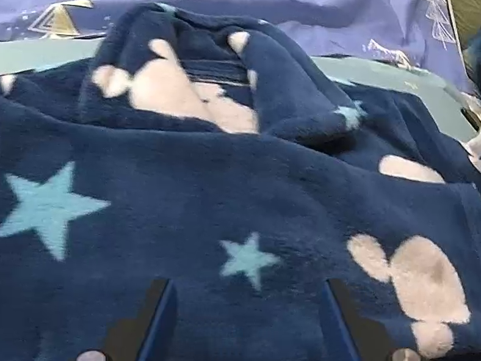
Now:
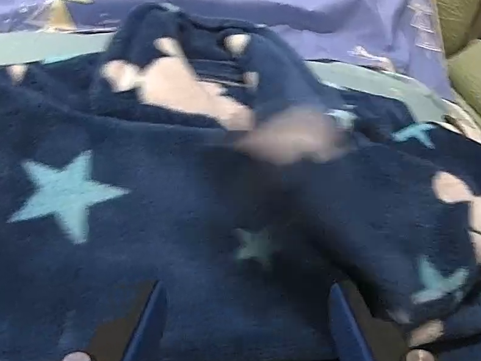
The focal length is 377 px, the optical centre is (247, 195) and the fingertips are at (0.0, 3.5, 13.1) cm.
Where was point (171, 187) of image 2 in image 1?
[156, 198]
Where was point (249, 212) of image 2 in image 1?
[239, 223]
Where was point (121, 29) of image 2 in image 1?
[112, 33]
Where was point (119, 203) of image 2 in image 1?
[101, 216]
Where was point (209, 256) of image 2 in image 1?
[193, 271]
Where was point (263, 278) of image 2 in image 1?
[251, 294]
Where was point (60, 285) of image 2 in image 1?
[38, 304]
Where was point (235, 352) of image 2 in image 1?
out of view
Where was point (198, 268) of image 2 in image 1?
[182, 284]
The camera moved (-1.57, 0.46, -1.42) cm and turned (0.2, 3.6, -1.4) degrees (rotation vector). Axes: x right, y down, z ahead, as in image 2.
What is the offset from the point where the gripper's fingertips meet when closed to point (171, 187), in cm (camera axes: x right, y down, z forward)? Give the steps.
Match in image 1: (156, 198)
Lens distortion: small
Corrected for the turn = (156, 198) rotated by (-0.2, -3.6, 1.4) degrees = (130, 197)
Parallax in x = 130 - 171 = -41 px
Pixels from centre = 130 - 247 = -117 px
Depth = (focal length * move right - pixels from centre * move ahead) / parallax = (377 * (-1.57) - (-117) * (-1.42)) / (-41) = (-591.89 - 166.14) / (-41) = -758.03 / (-41) = 18.5 cm
Right of the camera = (x - centre x) * depth / focal length = (171 - 247) * 18.5 / 377 = -3.7 cm
Down from the camera = (y - centre y) * depth / focal length = (187 - 195) * 18.5 / 377 = -0.4 cm
Offset = (right, down, depth) - fingertips = (-3.7, -0.4, 18.5) - (0.0, 3.5, 13.1) = (-3.7, -3.9, 5.4) cm
Between the fingers? no
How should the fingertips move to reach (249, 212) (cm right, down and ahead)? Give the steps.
Match in image 1: (239, 223)
Lens distortion: small
Corrected for the turn = (239, 223) rotated by (-0.2, -3.6, 1.4) degrees = (215, 224)
Parallax in x = 215 - 249 = -34 px
Pixels from centre = 215 - 247 = -32 px
Depth = (focal length * move right - pixels from centre * move ahead) / parallax = (377 * (-1.57) - (-32) * (-1.42)) / (-34) = (-591.89 - 45.44) / (-34) = -637.33 / (-34) = 18.7 cm
Right of the camera = (x - centre x) * depth / focal length = (249 - 247) * 18.7 / 377 = 0.1 cm
Down from the camera = (y - centre y) * depth / focal length = (212 - 195) * 18.7 / 377 = 0.8 cm
Offset = (right, down, depth) - fingertips = (0.1, 0.8, 18.7) - (0.0, 3.5, 13.1) = (0.1, -2.7, 5.6) cm
Between the fingers? no
